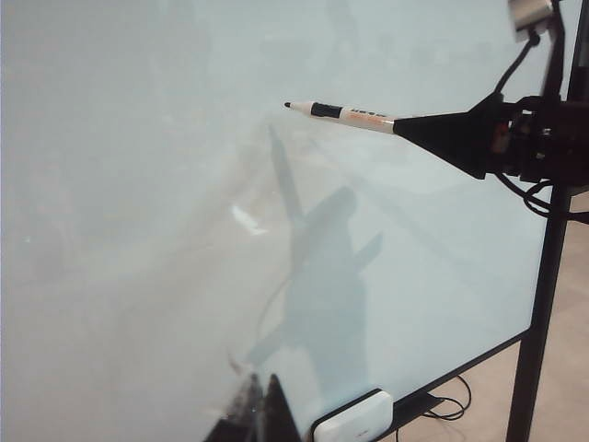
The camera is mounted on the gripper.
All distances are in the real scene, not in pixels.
Straight-line distance, pixel <62, 225> to pixel <18, 29>: 6 inches.
Straight-line distance, pixel <203, 281> to pixel <294, 226>: 4 inches.
Straight-line distance, pixel <77, 343> to pixel <329, 159>: 12 inches.
In terms of distance to the camera, between pixel <203, 281> and pixel <18, 29> the larger belongs to pixel <203, 281>.
The range from the camera to pixel <147, 307> is 16 inches.
Out of pixel <62, 225> and pixel <329, 159>, the one further from the camera is pixel <329, 159>.
The depth of pixel <77, 343> is 15 inches.
Relative to the camera, pixel <294, 226> sits at a depth of 18 inches.
